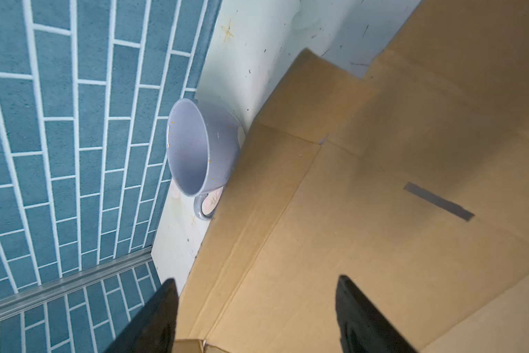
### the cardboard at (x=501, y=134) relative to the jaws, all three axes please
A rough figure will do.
14 cm right, 4 cm up and 5 cm forward to reach the cardboard at (x=501, y=134).

